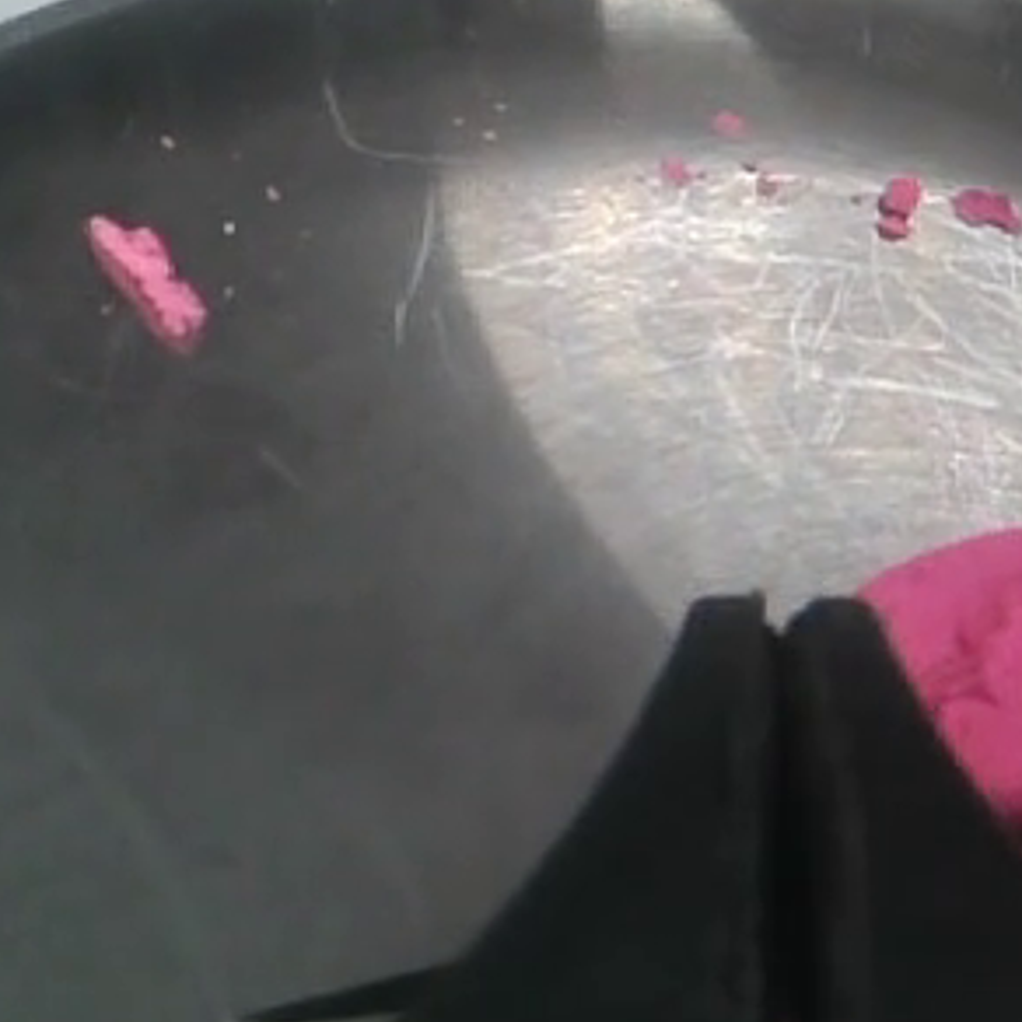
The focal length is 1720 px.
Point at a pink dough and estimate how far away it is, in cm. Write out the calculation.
Location: (131, 257)
Edge pixels: (104, 218), (195, 338)
Apparent span = √((195 - 104)² + (338 - 218)²) = 151 px
Actual span ≈ 1.5 cm
Distance from the camera = focal length × actual span / apparent span = 1720 × 1.5 / 151 = 17.1 cm
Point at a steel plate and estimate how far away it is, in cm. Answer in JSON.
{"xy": [117, 694], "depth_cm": 14.0}
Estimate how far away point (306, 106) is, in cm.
18.6
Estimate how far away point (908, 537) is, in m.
0.181
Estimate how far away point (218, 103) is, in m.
0.181
